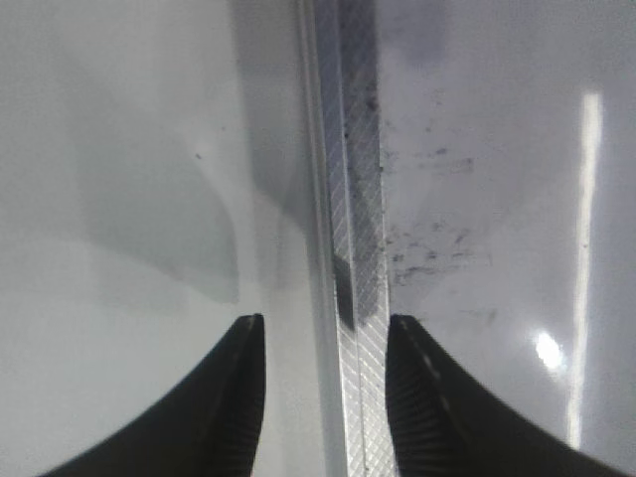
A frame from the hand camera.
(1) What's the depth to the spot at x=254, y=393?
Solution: Approx. 10.2 centimetres.
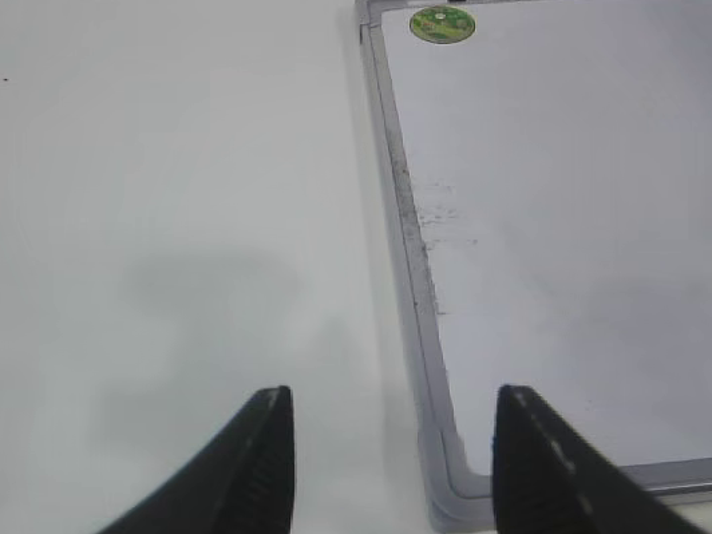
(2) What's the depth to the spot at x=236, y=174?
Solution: Approx. 44.9 centimetres.
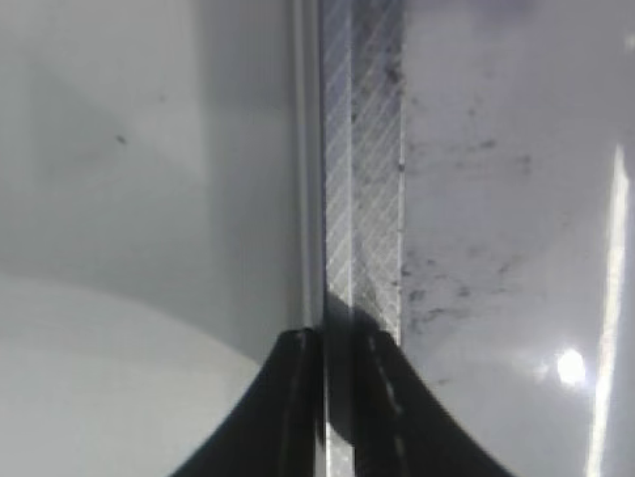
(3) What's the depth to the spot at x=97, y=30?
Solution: Approx. 10.0 centimetres.
